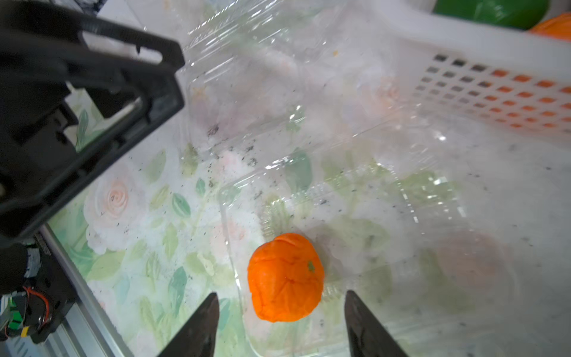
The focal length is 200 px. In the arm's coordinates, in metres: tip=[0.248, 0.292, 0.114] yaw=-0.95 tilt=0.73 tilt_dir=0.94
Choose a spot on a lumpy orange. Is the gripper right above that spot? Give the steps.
Lumpy orange: pixel (286, 274)
Spot straight below the gripper: (301, 278)
Gap right in the picture ~ -0.010 m
Gap up in the picture ~ 0.003 m
Picture right, in the arm's axes = (cos(yaw), sin(yaw)) = (cos(-0.95), sin(-0.95)) = (0.582, -0.813)
Picture up, in the arm's axes = (-sin(yaw), cos(yaw)) = (0.813, 0.582)
Move = gap right * picture right + gap up * picture up = -0.010 * (0.582, -0.813) + 0.003 * (0.813, 0.582) = (-0.003, 0.010) m
Target = tip + move = (0.248, 0.292) + (-0.003, 0.010) = (0.245, 0.302) m
Length of the move = sqrt((-0.003)**2 + 0.010**2) = 0.010 m
Lined up (within 0.02 m)? 0.010 < 0.02, so yes
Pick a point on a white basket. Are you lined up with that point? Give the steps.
White basket: pixel (500, 62)
Spot straight below the gripper: (301, 278)
Gap right in the picture ~ 0.102 m
Gap up in the picture ~ 0.101 m
Picture right, in the arm's axes = (cos(yaw), sin(yaw)) = (cos(-0.95), sin(-0.95)) = (0.582, -0.813)
Picture up, in the arm's axes = (-sin(yaw), cos(yaw)) = (0.813, 0.582)
Move = gap right * picture right + gap up * picture up = 0.102 * (0.582, -0.813) + 0.101 * (0.813, 0.582) = (0.141, -0.024) m
Target = tip + move = (0.248, 0.292) + (0.141, -0.024) = (0.389, 0.268) m
Length of the move = sqrt(0.141**2 + (-0.024)**2) = 0.143 m
Lined up (within 0.02 m)? 0.143 >= 0.02, so no
